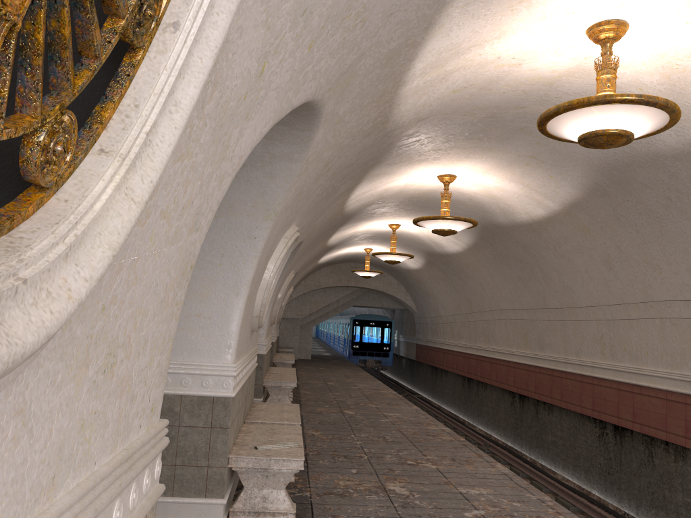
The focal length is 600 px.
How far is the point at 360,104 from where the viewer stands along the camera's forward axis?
14.3 ft

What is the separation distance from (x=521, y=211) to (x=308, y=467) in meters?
5.72

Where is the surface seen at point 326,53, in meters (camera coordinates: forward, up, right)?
(2.69, 0.93, -0.09)

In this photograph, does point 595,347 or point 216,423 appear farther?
point 595,347

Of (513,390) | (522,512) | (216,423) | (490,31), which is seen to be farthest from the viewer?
(513,390)

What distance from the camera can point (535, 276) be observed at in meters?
11.7

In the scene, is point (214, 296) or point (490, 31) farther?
point (214, 296)

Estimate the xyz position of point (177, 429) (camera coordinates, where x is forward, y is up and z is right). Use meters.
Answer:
(4.69, -1.34, -1.31)

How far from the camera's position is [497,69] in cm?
529

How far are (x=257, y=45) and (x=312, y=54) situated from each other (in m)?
0.77

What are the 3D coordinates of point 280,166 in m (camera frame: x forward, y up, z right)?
(4.26, 0.66, -0.46)

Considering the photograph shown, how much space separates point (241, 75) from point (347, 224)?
10749mm

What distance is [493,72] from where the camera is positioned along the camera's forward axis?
5.35m

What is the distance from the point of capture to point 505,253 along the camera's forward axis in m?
12.3

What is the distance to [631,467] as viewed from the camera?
9014 mm

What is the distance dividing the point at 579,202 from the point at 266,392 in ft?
25.1

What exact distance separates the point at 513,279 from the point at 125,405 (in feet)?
39.4

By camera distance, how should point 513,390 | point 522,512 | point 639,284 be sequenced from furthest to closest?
point 513,390
point 639,284
point 522,512

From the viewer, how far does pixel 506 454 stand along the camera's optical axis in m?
12.1

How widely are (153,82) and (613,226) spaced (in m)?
8.33

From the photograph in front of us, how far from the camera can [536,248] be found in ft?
35.7

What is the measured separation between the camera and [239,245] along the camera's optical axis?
186 inches
